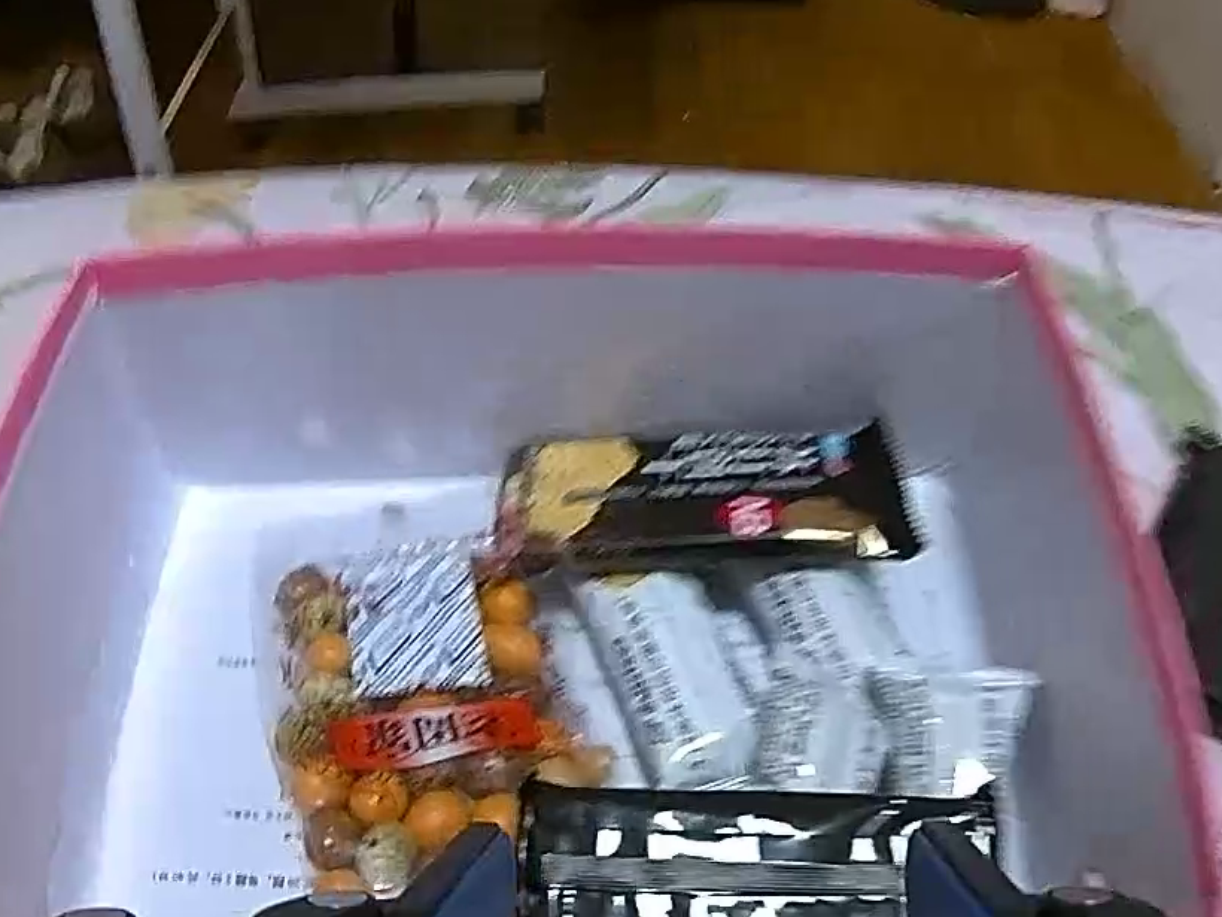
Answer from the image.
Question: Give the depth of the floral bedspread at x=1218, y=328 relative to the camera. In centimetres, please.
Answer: Close to 45.5 centimetres.

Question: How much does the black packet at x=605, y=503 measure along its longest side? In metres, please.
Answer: I'd guess 0.126 metres.

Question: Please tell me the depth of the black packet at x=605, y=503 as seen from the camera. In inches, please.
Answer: Looks like 13.3 inches.

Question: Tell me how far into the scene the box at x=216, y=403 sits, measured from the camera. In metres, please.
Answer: The camera is 0.336 metres from the box at x=216, y=403.

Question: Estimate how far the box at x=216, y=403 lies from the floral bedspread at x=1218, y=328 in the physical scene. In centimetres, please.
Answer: Just about 41.4 centimetres.

